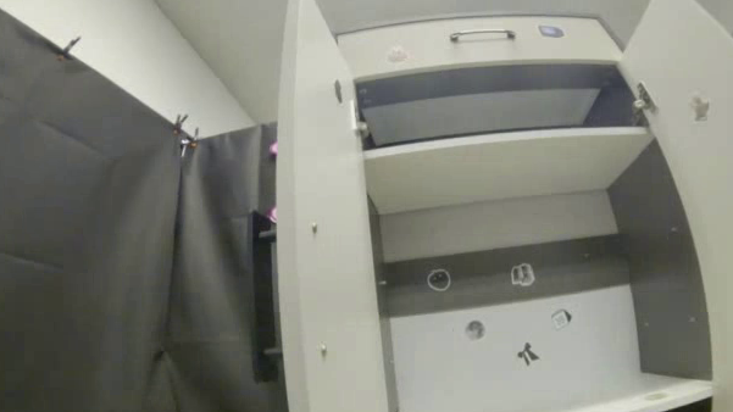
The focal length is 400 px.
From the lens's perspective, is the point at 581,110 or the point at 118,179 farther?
the point at 118,179

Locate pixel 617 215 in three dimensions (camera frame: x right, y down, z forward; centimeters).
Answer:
(49.7, 0.0, 66.2)

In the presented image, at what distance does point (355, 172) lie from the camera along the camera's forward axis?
473 mm

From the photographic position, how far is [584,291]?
2.052ft

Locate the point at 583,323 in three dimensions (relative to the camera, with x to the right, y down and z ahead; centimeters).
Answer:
(39.9, 23.0, 60.1)

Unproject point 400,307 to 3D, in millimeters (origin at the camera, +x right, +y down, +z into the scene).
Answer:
(64, 213, 695)

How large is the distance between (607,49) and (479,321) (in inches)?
25.62

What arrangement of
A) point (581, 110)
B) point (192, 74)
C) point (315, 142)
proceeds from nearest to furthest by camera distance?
point (315, 142) → point (581, 110) → point (192, 74)

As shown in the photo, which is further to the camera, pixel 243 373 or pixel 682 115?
pixel 243 373

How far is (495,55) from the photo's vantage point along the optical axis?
0.64 meters

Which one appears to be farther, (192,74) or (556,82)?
(192,74)

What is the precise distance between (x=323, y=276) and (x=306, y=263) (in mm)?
33

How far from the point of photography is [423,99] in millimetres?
745

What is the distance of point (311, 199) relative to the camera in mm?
290

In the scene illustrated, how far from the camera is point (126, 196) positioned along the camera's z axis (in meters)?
0.98

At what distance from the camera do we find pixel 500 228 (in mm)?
716

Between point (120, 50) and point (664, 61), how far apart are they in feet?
6.29

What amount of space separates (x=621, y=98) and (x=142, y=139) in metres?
1.33

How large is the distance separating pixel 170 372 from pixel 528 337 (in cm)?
84.4

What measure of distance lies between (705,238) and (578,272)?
0.917 feet

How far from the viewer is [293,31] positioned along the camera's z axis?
0.34 meters

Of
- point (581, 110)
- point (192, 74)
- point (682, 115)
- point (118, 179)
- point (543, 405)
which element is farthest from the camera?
point (192, 74)

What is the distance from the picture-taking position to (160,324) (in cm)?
84.9
